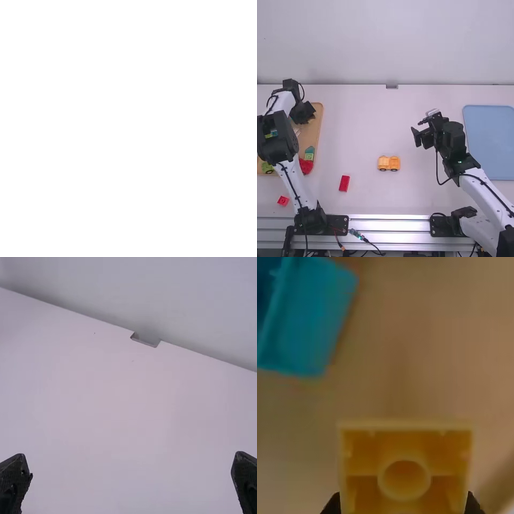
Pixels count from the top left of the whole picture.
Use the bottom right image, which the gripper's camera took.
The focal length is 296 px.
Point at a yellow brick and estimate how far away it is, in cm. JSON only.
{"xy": [402, 503], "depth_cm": 7.2}
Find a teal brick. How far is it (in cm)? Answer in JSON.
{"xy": [305, 311], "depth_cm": 8.0}
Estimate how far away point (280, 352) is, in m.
0.083
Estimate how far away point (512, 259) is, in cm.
9.9
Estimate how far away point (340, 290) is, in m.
0.083
